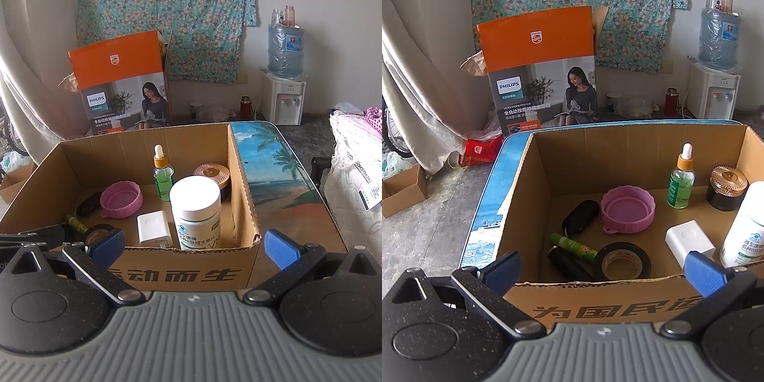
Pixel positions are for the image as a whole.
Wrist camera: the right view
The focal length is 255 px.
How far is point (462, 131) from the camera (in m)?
1.184
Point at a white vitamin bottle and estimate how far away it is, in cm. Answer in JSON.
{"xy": [756, 225], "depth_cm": 21.5}
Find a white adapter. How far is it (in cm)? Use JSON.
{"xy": [690, 240], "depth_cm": 28.4}
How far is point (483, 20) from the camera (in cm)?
124.4
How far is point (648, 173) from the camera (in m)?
0.375
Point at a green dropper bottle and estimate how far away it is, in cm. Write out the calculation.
Location: (681, 179)
Edge pixels: (670, 173), (695, 179)
Size in the image = √((695 − 670)² + (179 − 173)²) = 26 px
Actual size ≈ 3.4 cm
Distance from the camera = focal length × actual size / size in the image = 255 × 3.4 / 26 = 33.3 cm
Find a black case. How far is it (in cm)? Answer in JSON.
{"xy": [579, 217], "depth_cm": 34.5}
